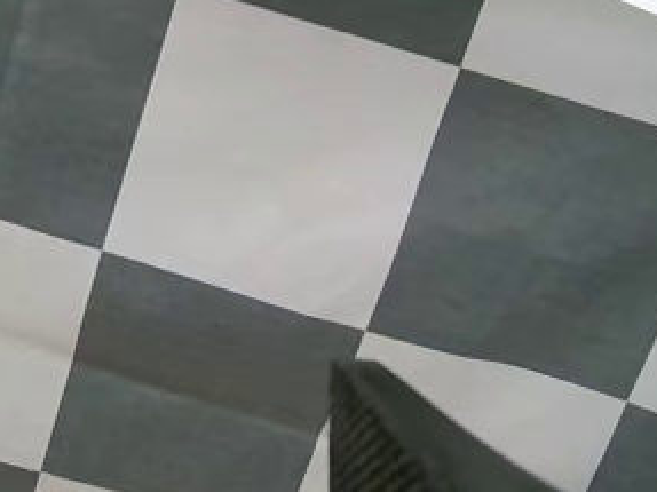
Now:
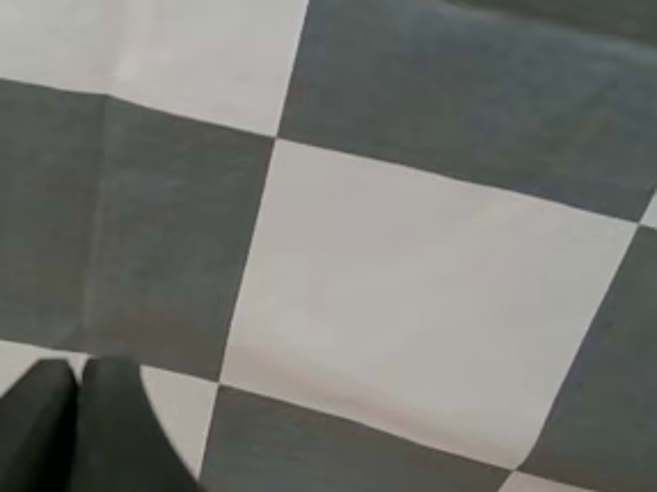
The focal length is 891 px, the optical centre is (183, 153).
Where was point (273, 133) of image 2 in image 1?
[38, 469]
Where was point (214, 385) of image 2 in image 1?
out of view
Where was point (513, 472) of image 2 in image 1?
out of view
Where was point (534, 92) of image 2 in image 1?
[210, 448]
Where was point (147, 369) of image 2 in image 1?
out of view
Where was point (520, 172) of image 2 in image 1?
out of view
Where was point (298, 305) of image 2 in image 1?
out of view
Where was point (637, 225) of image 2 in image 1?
out of view
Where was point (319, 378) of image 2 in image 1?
out of view
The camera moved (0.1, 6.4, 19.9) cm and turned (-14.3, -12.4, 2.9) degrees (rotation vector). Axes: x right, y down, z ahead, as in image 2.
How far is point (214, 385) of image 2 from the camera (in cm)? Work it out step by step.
In image 1: out of view, so can't triangulate
Estimated depth: about 47.5 cm
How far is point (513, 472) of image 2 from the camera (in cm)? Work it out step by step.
In image 1: out of view, so can't triangulate
Estimated depth: about 45.9 cm
